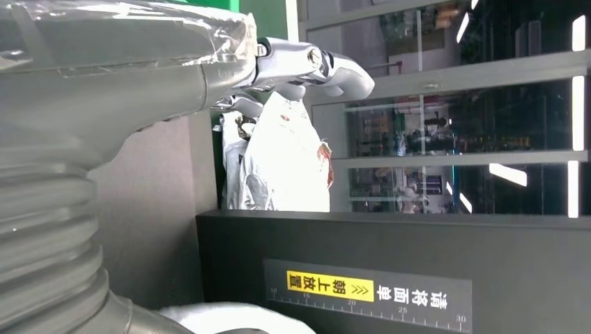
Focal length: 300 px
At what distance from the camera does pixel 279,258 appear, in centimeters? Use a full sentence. The range from the camera to pixel 279,258 is 30.3 centimeters.
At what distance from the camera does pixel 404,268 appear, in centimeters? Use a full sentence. The range from the camera to pixel 404,268 is 25.4 centimeters.
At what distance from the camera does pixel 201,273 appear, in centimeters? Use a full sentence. The range from the camera to pixel 201,273 is 34.7 centimeters.
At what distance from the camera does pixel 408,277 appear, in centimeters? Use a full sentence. The range from the camera to pixel 408,277 is 25.3 centimeters.
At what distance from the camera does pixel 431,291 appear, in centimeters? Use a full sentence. The range from the camera to pixel 431,291 is 24.7 centimeters.
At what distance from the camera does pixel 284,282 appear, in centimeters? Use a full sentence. The range from the camera to pixel 284,282 is 30.3 centimeters.
